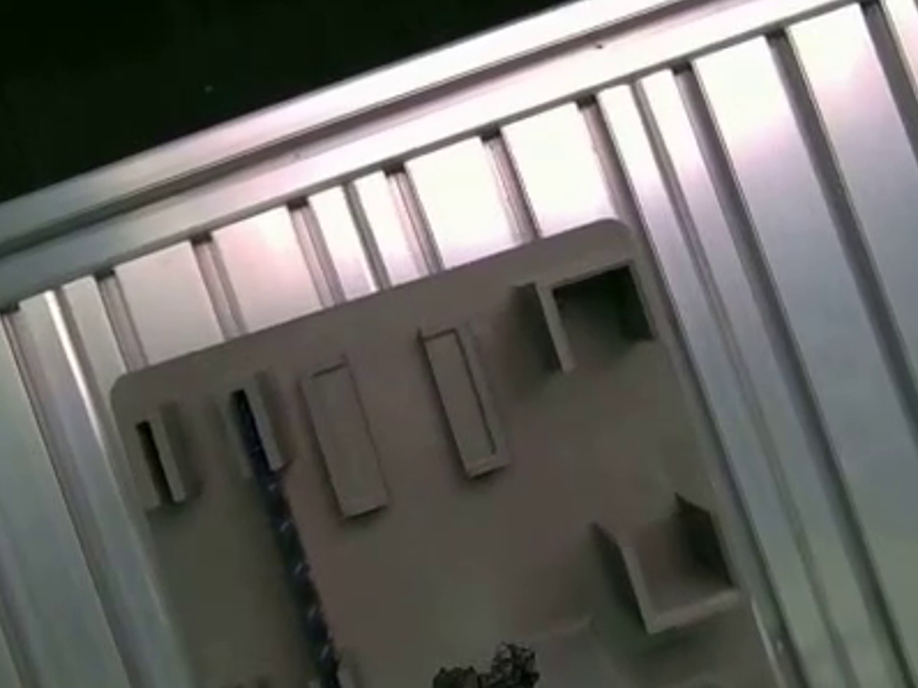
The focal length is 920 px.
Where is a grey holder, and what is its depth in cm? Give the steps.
Position in the image: (476, 432)
Edges: (191, 654), (711, 491)
Span in the image = sqrt((711 - 191)^2 + (654 - 491)^2) = 545 px
Physical span: about 20.5 cm
Depth = focal length * physical span / span in the image = 920 * 20.5 / 545 = 34.6 cm
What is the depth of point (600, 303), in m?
0.35
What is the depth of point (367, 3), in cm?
113.5
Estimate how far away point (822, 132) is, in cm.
35.8
